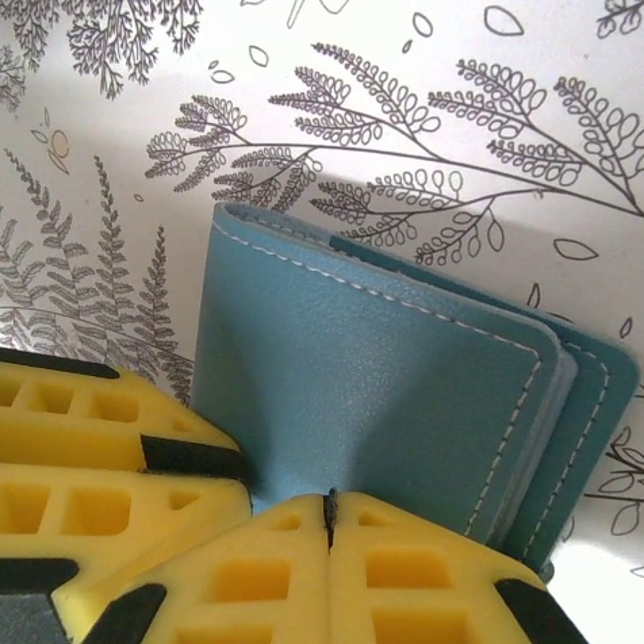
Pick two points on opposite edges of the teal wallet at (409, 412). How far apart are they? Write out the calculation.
Real size ~ 7.8 cm
Edge pixels: (198, 335), (586, 478)
Apparent size = sqrt((586 - 198)**2 + (478 - 335)**2) = 414 px
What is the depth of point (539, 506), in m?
0.087
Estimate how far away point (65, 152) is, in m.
0.145
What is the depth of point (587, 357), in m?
0.078
